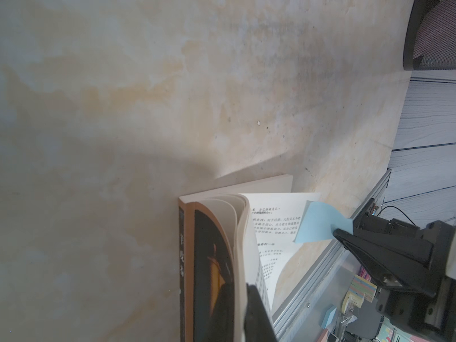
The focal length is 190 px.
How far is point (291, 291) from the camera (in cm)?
35.2
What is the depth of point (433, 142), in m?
0.743
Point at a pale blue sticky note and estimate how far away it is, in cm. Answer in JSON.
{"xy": [317, 222], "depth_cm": 20.8}
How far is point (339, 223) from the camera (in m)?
0.212
